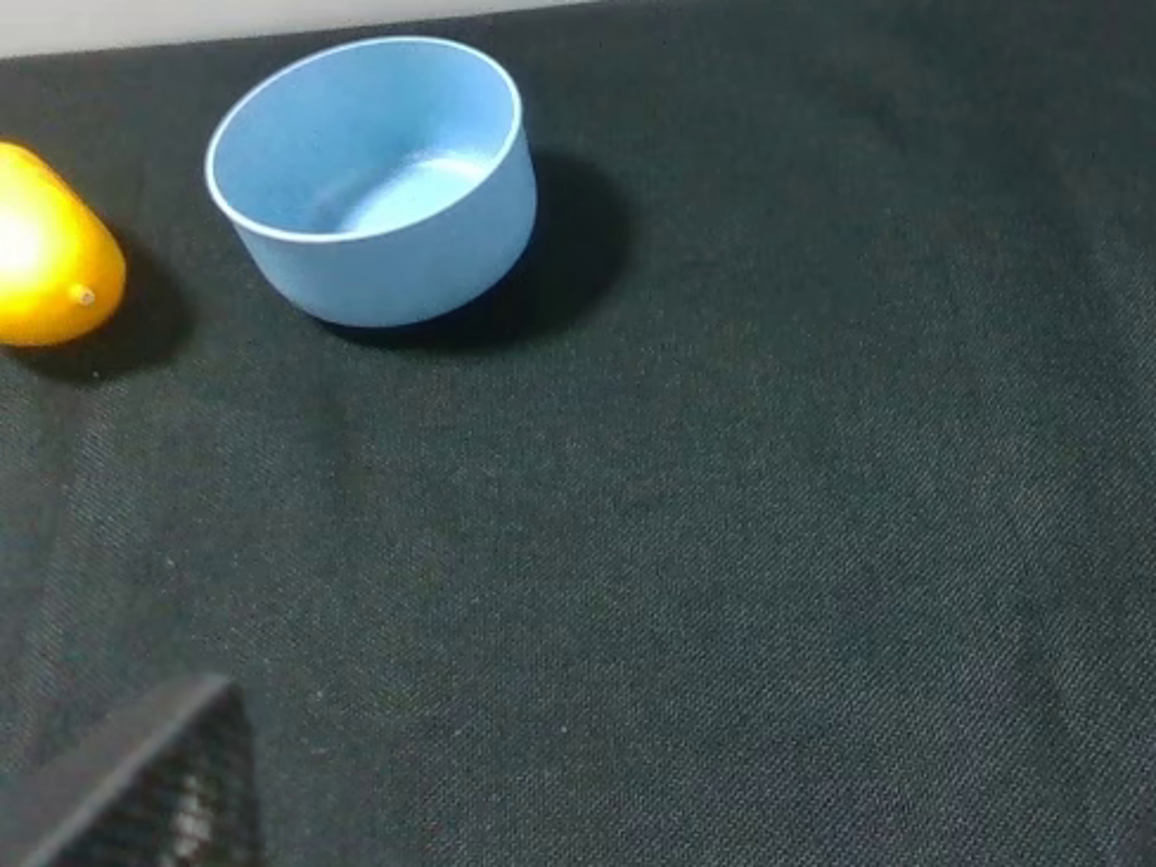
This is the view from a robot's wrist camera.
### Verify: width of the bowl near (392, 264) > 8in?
no

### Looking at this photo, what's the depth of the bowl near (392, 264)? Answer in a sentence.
The camera sees the bowl near (392, 264) at a depth of 47.8cm.

